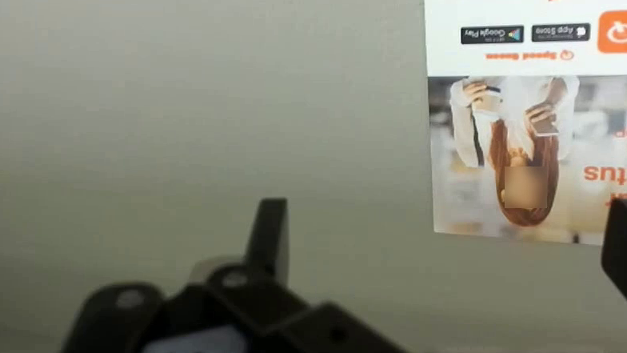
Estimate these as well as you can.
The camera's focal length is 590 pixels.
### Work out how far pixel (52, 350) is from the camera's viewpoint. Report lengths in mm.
Depth: 1092 mm.

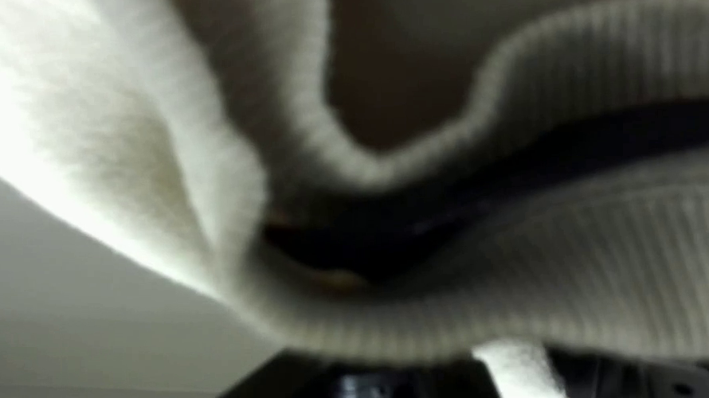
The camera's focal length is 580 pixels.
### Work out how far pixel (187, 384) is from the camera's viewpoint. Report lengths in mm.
Depth: 983 mm.

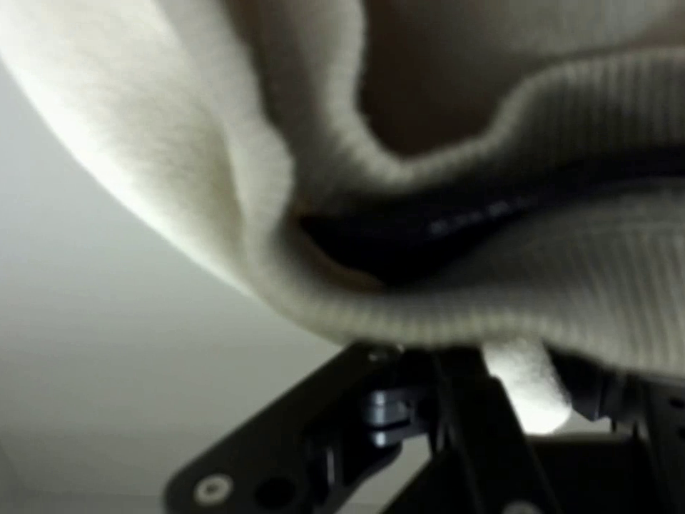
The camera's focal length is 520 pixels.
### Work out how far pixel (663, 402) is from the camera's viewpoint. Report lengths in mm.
Depth: 92 mm.

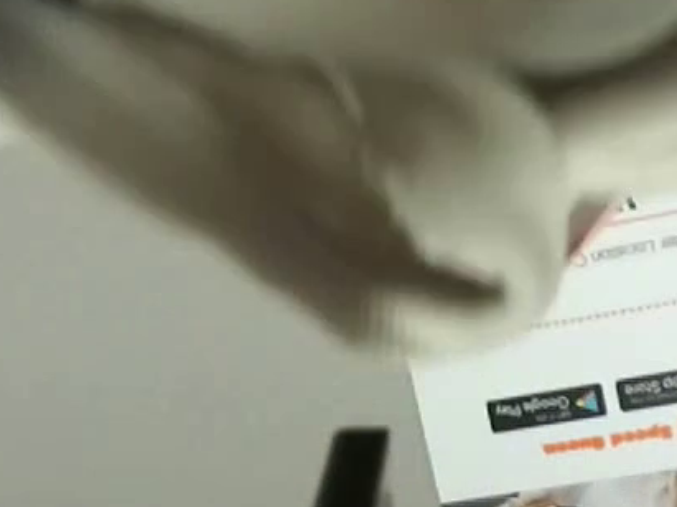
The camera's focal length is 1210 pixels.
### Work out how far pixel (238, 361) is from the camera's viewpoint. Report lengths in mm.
Depth: 705 mm.

